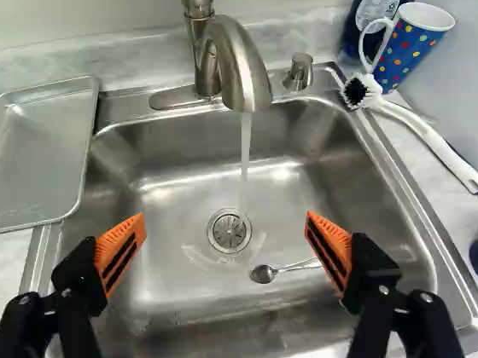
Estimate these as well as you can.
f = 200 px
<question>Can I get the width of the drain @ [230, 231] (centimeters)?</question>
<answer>about 11 centimeters</answer>
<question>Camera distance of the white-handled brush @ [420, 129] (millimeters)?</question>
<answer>about 364 millimeters</answer>
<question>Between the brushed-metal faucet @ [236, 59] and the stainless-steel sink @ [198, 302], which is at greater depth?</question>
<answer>the stainless-steel sink</answer>
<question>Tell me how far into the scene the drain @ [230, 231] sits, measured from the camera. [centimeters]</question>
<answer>about 52 centimeters</answer>
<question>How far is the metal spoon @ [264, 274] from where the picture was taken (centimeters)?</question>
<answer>about 47 centimeters</answer>
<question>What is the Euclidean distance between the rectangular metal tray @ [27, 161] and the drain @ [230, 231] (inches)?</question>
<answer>about 17 inches</answer>
